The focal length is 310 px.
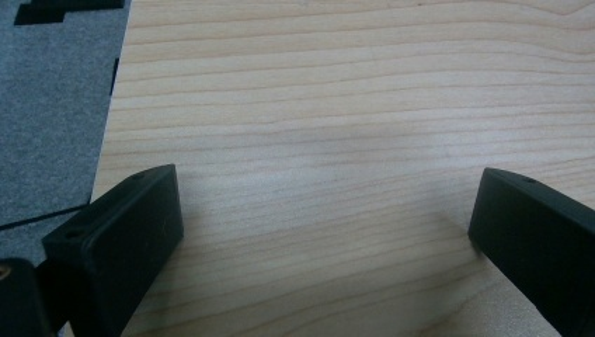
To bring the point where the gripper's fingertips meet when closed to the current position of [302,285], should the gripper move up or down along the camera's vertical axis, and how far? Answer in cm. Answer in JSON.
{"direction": "down", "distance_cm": 3.0}

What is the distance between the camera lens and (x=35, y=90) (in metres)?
0.83

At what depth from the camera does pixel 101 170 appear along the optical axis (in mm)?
114

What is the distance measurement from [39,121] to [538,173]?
103.6 cm

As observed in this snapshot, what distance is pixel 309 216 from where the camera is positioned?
0.11m

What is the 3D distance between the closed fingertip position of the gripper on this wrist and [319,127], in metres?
0.03

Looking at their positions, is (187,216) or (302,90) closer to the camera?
(187,216)

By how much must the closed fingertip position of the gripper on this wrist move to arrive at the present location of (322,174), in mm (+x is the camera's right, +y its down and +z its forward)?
(0, -5, 1)

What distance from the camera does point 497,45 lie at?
141 millimetres

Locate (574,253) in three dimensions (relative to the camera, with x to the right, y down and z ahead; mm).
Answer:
(55, 17, 60)

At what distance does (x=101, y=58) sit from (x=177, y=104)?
964 millimetres

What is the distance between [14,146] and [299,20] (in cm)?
94.9

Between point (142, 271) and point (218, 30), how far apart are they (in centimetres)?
11.7

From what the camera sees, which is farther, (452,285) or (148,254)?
(452,285)

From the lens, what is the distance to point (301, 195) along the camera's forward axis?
111mm

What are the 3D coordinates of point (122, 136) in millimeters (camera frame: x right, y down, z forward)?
(-70, -13, 121)

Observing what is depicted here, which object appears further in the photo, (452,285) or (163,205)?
(452,285)

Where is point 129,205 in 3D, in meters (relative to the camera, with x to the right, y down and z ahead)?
(-0.035, 0.008, 0.064)

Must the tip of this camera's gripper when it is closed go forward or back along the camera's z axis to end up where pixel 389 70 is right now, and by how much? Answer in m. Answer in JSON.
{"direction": "forward", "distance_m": 0.021}

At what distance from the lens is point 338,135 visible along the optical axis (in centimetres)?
12.1

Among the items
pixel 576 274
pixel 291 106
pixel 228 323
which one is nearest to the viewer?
pixel 576 274

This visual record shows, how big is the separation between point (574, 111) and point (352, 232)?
0.360 feet

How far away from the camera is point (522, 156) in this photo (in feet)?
0.39

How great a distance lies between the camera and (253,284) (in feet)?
0.32

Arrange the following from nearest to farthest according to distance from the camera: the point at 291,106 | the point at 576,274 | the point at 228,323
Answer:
the point at 576,274
the point at 228,323
the point at 291,106

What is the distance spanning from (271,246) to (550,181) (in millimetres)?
108

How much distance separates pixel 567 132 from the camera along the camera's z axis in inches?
4.84
